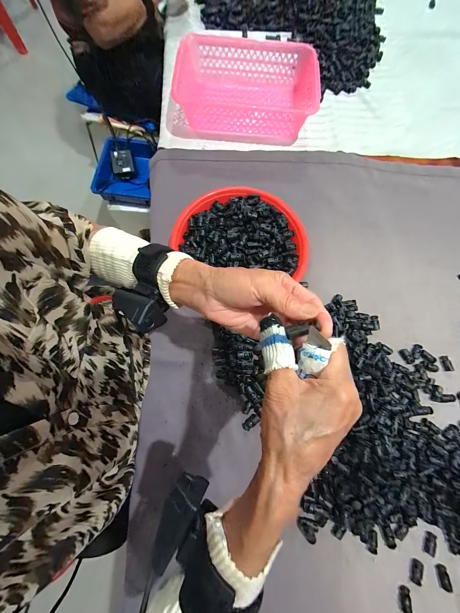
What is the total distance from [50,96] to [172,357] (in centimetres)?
192.4

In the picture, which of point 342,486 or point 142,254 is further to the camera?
point 342,486

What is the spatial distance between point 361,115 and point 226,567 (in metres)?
0.85

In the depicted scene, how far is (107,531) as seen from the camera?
1.242ft

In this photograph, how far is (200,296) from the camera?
0.749 feet

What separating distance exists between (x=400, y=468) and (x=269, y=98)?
838 mm

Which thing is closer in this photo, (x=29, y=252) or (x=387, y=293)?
(x=29, y=252)

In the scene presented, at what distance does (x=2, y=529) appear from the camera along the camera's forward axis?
6.10 inches

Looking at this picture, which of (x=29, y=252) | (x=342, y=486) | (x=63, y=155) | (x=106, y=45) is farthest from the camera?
(x=63, y=155)

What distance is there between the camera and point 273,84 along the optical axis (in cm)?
59.1

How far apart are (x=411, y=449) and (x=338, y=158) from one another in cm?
59.4

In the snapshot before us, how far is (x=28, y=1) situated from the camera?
132.7 centimetres

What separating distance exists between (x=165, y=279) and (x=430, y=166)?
69.3 centimetres

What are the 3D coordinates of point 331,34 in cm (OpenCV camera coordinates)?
(26.8, -72.2, 60.6)

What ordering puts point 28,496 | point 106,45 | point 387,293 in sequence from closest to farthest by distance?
1. point 28,496
2. point 387,293
3. point 106,45

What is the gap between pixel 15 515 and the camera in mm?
166

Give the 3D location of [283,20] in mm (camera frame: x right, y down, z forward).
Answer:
(152, -815, 651)

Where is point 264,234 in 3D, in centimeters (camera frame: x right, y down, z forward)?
(6.5, -13.6, 43.6)

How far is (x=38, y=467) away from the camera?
0.21 meters

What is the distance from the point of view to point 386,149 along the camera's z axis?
54.7cm

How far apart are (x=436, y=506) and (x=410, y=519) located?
46 mm

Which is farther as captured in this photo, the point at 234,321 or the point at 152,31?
the point at 152,31

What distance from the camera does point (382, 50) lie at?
2.110 feet
